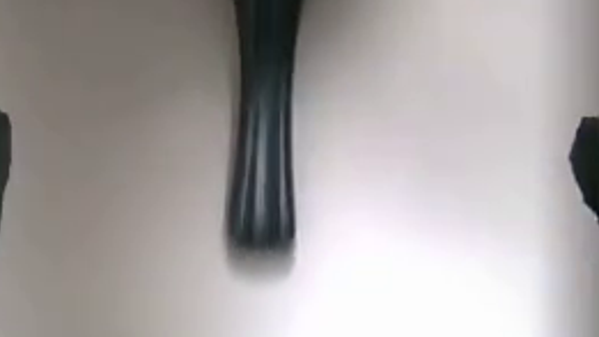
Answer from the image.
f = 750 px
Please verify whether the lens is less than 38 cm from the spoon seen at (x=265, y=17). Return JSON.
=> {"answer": true}
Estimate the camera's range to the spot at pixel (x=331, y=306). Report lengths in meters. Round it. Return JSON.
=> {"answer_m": 0.25}
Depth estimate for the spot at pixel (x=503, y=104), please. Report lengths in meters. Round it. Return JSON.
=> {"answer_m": 0.25}
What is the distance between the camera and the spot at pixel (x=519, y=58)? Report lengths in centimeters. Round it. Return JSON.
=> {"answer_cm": 25}
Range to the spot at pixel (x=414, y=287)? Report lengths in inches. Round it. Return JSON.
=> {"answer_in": 10}
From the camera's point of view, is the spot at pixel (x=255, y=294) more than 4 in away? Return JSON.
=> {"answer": true}
